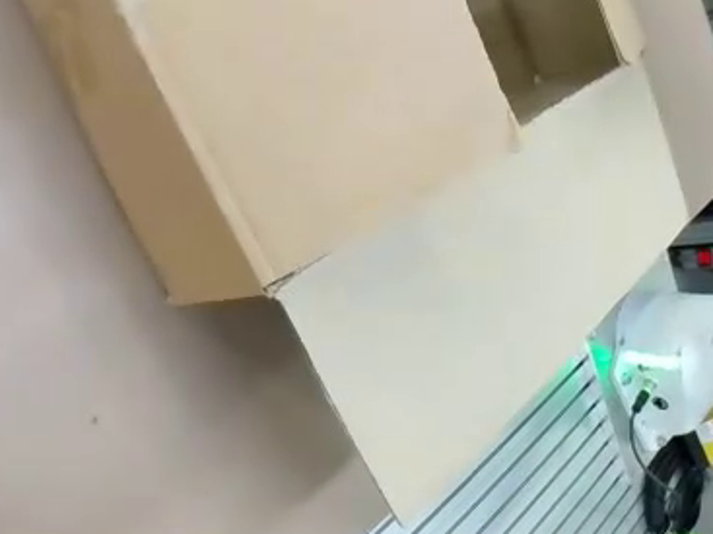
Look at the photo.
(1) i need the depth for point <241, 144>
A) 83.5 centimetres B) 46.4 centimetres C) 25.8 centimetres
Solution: C) 25.8 centimetres
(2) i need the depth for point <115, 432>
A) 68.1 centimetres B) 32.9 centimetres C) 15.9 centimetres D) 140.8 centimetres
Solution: B) 32.9 centimetres
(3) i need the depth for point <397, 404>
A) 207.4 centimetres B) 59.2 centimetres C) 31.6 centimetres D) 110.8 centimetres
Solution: C) 31.6 centimetres
